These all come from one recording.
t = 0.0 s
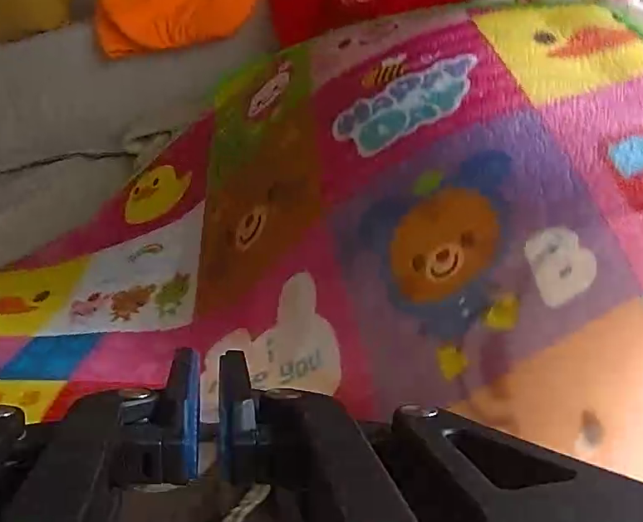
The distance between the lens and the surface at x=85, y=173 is 109.8 centimeters.
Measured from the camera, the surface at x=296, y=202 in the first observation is 55.1 centimeters away.
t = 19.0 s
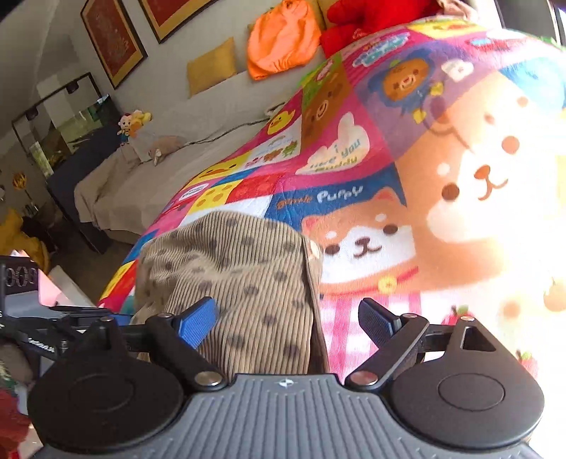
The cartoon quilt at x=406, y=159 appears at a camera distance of 29.8 centimeters.
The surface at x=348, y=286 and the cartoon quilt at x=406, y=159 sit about 18.6 centimeters from each other.
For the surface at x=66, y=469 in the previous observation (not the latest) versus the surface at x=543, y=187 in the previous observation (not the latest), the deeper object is the surface at x=543, y=187 in the previous observation (not the latest).
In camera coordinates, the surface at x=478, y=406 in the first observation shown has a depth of 34.8 centimeters.
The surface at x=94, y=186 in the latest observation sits 167.0 centimeters from the camera.
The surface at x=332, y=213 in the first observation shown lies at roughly 50.3 centimeters from the camera.
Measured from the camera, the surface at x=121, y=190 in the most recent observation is 134.9 centimeters away.
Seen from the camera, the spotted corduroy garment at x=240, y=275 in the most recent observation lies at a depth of 17.5 centimeters.
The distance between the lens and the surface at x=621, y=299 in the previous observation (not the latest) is 30.5 centimeters.
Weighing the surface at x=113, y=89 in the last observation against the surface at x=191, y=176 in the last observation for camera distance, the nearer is the surface at x=191, y=176 in the last observation.
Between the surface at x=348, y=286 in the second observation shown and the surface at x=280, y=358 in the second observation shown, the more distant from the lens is the surface at x=348, y=286 in the second observation shown.
